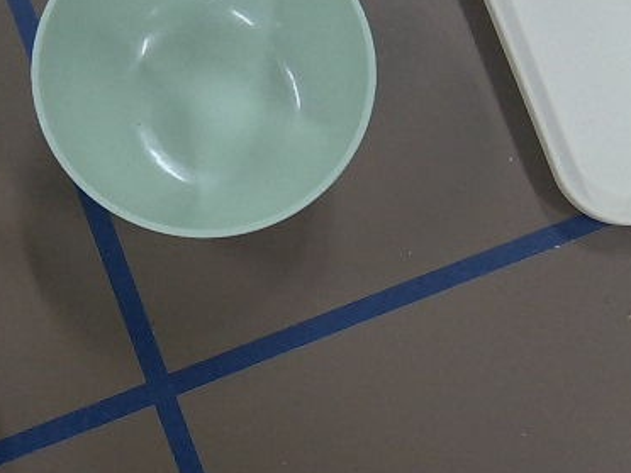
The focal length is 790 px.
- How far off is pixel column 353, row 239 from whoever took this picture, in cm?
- 35.9 cm
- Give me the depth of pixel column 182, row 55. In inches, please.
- 13.8 in
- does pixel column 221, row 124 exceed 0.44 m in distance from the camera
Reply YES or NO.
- NO
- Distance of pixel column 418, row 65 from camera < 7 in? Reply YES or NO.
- NO
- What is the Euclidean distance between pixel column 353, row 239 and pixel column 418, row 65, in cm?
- 8.9 cm
